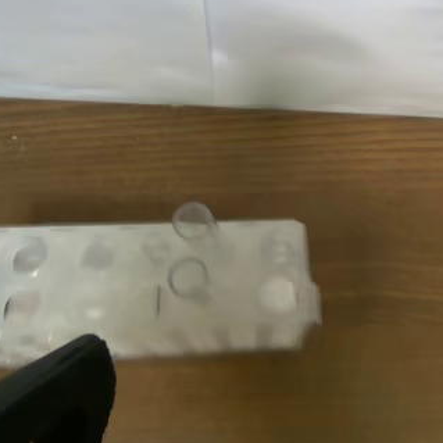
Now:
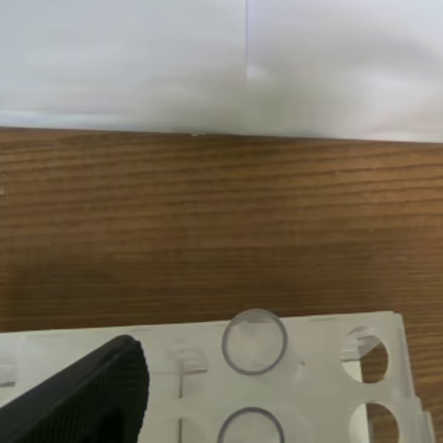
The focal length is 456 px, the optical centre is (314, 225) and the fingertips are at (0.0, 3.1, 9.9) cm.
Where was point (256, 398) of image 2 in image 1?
[191, 253]
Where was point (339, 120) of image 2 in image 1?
[290, 95]
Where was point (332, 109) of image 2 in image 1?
[283, 87]
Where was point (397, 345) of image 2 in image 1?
[299, 244]
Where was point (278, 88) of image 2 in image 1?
[238, 71]
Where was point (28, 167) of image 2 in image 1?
[42, 130]
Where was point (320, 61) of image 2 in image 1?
[269, 51]
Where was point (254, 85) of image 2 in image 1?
[219, 68]
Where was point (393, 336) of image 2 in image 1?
[296, 238]
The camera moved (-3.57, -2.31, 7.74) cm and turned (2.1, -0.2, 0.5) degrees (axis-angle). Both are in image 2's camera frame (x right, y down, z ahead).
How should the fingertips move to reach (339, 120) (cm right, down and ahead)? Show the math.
Match in image 1: (290, 95)
Lens distortion: small
With the camera's turn undone = (290, 95) rotated by (-2.1, 0.2, -0.5) degrees = (291, 113)
Shift in x = 291 - 339 = -48 px
Pixels from centre = 291 - 314 = -23 px
Depth = (focal length · move right - pixels from centre · move ahead) / shift = (456 · (-3.57) - (-23) · 7.74) / (-48) = (-1627.92 - (-178.02)) / (-48) = -1449.9 / (-48) = 30.2 cm
Right of the camera = (x - centre x) · depth / focal length = (339 - 314) · 30.2 / 456 = 1.7 cm
Down from the camera = (y - centre y) · depth / focal length = (120 - 225) · 30.2 / 456 = -7.0 cm
From the fingertips = (right, down, depth) - fingertips = (1.7, -7.0, 30.2) - (0.0, 3.1, 9.9) = (1.7, -10.1, 20.3) cm
Between the fingers? no
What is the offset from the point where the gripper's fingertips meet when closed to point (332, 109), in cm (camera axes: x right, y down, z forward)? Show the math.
Match in image 1: (283, 87)
Lens distortion: small
With the camera's turn undone = (283, 87) rotated by (-2.1, 0.2, -0.5) degrees = (284, 105)
Shift in x = 284 - 332 = -48 px
Pixels from centre = 284 - 314 = -30 px
Depth = (focal length · move right - pixels from centre · move ahead) / shift = (456 · (-3.57) - (-30) · 7.74) / (-48) = (-1627.92 - (-232.2)) / (-48) = -1395.72 / (-48) = 29.1 cm
Right of the camera = (x - centre x) · depth / focal length = (332 - 314) · 29.1 / 456 = 1.1 cm
Down from the camera = (y - centre y) · depth / focal length = (109 - 225) · 29.1 / 456 = -7.4 cm
From the fingertips = (right, down, depth) - fingertips = (1.1, -7.4, 29.1) - (0.0, 3.1, 9.9) = (1.1, -10.5, 19.2) cm
Between the fingers? no
